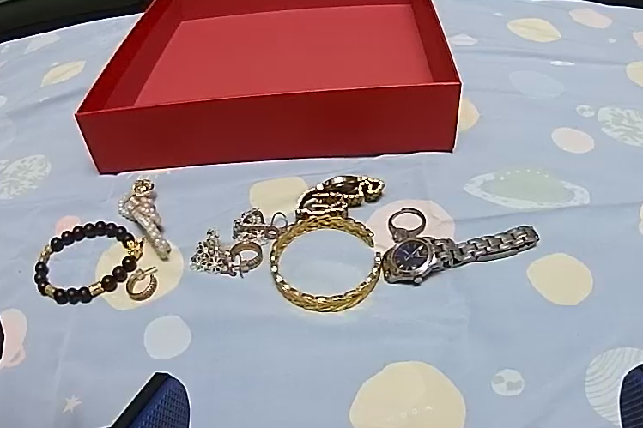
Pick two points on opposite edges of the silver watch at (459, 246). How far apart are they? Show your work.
Real span ≈ 8.3 cm
Edge pixels: (383, 270), (530, 225)
Span in the image = sqrt((530 - 383)^2 + (270 - 225)^2) = 154 px
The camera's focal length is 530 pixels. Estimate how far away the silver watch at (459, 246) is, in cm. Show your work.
Distance from the camera = focal length * real span / span in the image = 530 * 8.3 / 154 = 28.6 cm
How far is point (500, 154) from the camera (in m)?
0.331
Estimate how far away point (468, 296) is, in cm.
25.4
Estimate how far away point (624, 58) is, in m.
0.431
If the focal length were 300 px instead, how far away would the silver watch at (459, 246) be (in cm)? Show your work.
Distance from the camera = focal length * real span / span in the image = 300 * 8.3 / 154 = 16.2 cm
